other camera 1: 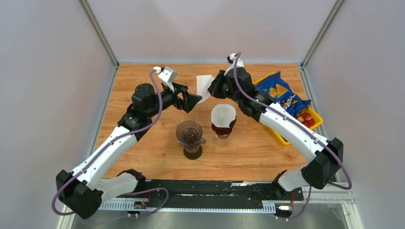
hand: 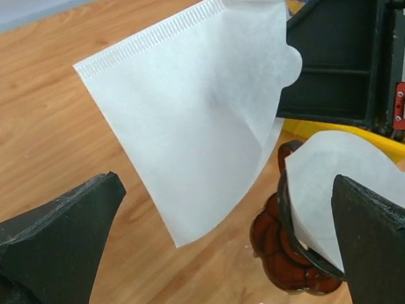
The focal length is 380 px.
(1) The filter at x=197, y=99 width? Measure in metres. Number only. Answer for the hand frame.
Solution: 0.103
